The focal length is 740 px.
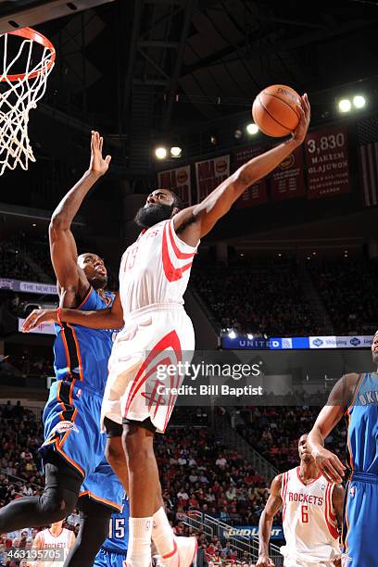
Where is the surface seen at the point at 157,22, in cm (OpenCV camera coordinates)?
(-84, -703, 1995)

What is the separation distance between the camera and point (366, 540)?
3.94 metres

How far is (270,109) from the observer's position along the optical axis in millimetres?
3660

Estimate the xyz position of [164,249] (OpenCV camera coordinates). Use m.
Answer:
(-0.12, -0.16, 3.59)

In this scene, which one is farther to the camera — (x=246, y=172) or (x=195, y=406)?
(x=195, y=406)

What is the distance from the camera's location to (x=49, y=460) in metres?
4.08

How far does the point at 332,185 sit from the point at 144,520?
63.0 feet

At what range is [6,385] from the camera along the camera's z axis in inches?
867

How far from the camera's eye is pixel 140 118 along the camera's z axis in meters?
22.9

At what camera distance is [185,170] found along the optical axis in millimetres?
23188

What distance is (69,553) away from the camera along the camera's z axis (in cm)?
400

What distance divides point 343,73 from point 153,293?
23.9m

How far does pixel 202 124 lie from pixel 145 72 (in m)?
3.57

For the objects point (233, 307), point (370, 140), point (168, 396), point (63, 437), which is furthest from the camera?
point (233, 307)

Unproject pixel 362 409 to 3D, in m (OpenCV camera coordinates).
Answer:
(0.97, 0.70, 4.12)

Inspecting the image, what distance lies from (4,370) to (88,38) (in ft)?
35.9

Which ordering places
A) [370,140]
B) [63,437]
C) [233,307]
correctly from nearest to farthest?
[63,437]
[370,140]
[233,307]

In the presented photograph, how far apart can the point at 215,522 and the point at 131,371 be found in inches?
514

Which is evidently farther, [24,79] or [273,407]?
[273,407]

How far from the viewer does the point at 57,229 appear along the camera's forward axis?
4406 mm

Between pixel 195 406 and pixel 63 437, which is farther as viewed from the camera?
pixel 195 406

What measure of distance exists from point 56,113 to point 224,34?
6.63 m

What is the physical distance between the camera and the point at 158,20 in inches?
790
